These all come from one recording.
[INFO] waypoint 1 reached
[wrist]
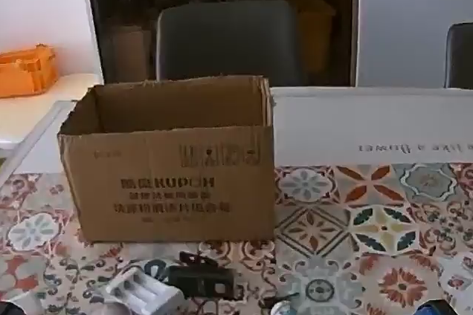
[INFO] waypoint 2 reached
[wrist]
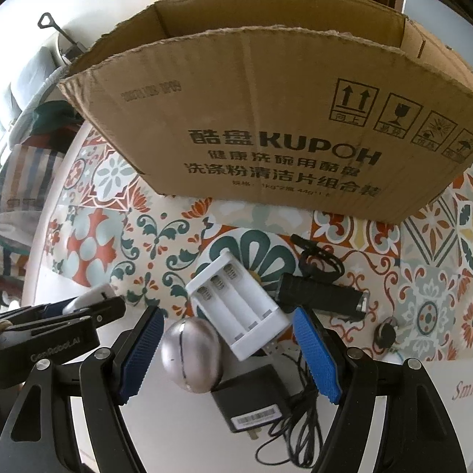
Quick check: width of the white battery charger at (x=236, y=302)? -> Best guess: 48 mm.
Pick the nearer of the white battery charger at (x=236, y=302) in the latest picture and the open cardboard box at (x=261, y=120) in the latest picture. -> That would be the open cardboard box.
